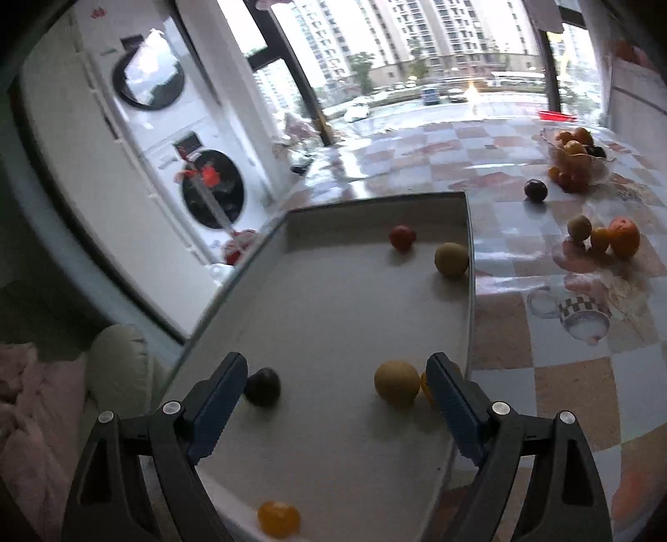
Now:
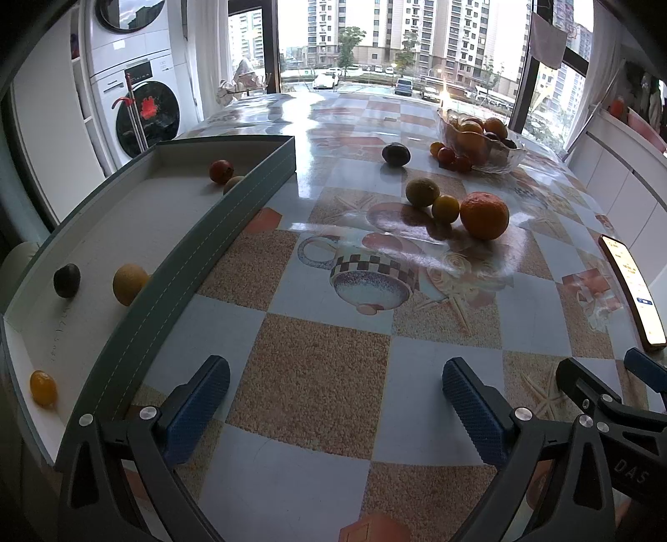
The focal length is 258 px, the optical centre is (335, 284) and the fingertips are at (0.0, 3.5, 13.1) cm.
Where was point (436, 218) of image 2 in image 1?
[595, 249]
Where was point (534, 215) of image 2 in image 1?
[639, 216]
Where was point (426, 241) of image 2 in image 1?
[598, 272]
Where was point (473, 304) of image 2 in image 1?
[639, 314]
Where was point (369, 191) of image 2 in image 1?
[538, 234]
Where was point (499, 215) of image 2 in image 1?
[635, 235]
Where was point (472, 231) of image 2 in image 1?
[620, 254]
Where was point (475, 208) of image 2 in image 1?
[622, 236]
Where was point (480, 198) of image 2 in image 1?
[622, 226]
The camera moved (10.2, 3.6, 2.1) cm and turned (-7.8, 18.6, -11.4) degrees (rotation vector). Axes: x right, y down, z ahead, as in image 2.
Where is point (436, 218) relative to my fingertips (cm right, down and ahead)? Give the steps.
Match in image 1: (595, 249)
Lens distortion: too large to triangulate
Depth ~ 17.8 cm
Right of the camera ~ 7.6 cm
Down from the camera ~ -5.0 cm
From the fingertips = (right, down, depth) - fingertips = (7.6, -5.0, 17.8) - (0.0, 3.5, 13.1) = (7.6, -8.5, 4.7) cm
Would the fingertips close on that exact spot? no
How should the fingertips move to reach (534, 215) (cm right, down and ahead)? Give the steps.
Match in image 1: (639, 216)
Lens distortion: too large to triangulate
Depth ~ 20.3 cm
Right of the camera ~ 20.9 cm
Down from the camera ~ -7.3 cm
From the fingertips = (right, down, depth) - fingertips = (20.9, -7.3, 20.3) - (0.0, 3.5, 13.1) = (20.9, -10.8, 7.2) cm
Would the fingertips close on that exact spot? no
